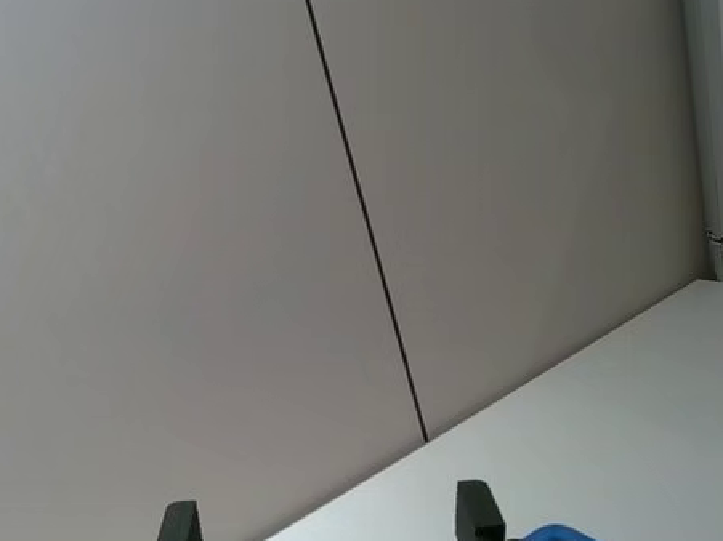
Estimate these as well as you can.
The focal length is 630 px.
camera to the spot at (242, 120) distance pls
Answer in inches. 19.2 in.
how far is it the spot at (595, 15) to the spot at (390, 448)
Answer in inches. 18.7 in.
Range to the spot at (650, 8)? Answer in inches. 27.4 in.
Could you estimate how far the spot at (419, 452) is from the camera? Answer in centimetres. 59.2 cm.
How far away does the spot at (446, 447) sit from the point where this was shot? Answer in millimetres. 593 mm.
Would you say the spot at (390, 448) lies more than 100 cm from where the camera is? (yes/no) No.
